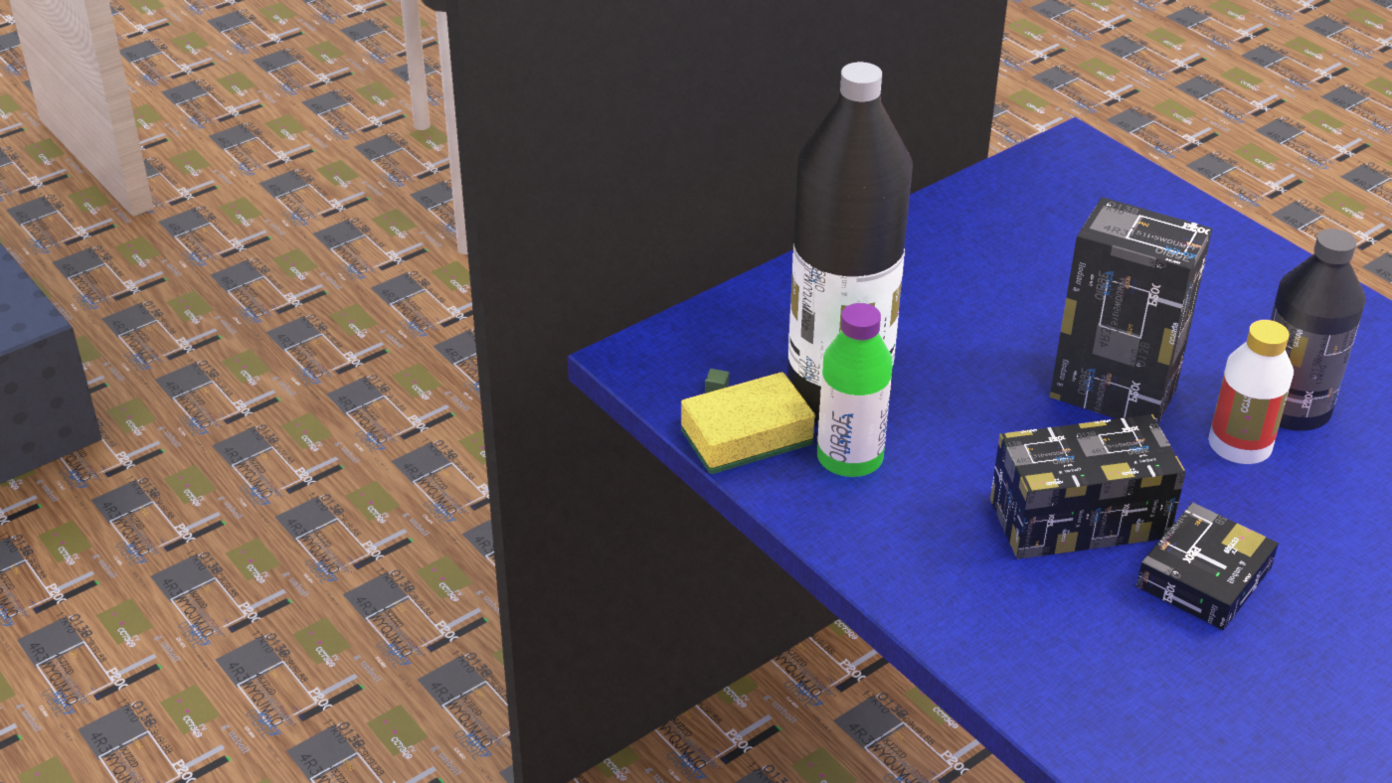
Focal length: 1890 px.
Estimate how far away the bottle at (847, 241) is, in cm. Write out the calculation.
Real size ≈ 8.6 cm
Opposite edges: (793, 239), (904, 245)
Size in the image = sqrt((904 - 793)^2 + (245 - 239)^2) = 111 px
Depth = focal length * real size / size in the image = 1890 * 8.6 / 111 = 146.4 cm
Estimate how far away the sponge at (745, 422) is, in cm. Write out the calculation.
Real size ≈ 10.2 cm
Opposite edges: (687, 439), (807, 405)
Size in the image = sqrt((807 - 687)^2 + (439 - 405)^2) = 125 px
Depth = focal length * real size / size in the image = 1890 * 10.2 / 125 = 154.2 cm
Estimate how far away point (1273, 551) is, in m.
1.430
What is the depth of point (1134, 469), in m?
1.429
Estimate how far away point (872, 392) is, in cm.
147.1
